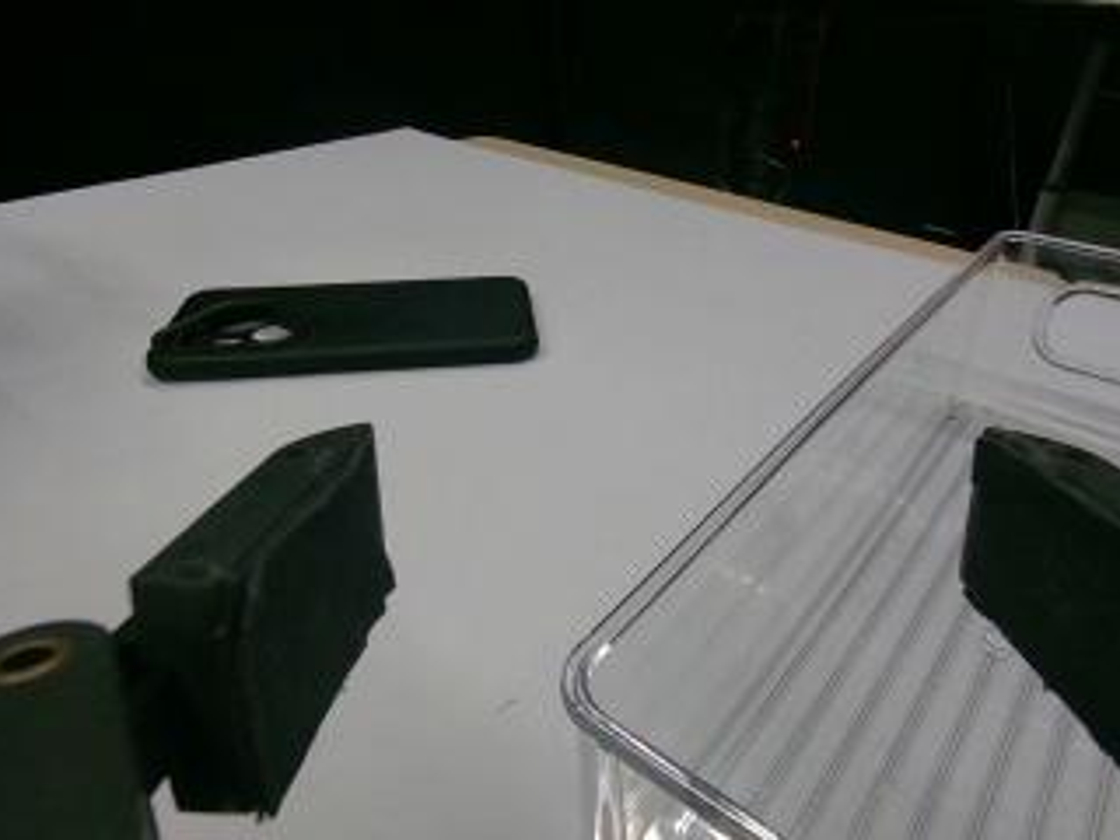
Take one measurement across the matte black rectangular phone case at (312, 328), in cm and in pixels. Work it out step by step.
Physical size: about 16.2 cm
Edges: (150, 337), (531, 317)
Apparent size = sqrt((531 - 150)^2 + (337 - 317)^2) = 382 px
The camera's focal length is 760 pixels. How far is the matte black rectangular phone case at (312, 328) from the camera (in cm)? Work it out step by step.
Distance = focal length * physical size / apparent size = 760 * 16.2 / 382 = 32.2 cm
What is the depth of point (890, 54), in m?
1.81
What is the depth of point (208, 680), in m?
0.06
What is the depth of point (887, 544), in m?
0.24
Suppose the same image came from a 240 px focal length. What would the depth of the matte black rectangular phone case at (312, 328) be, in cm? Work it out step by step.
Distance = focal length * physical size / apparent size = 240 * 16.2 / 382 = 10.2 cm
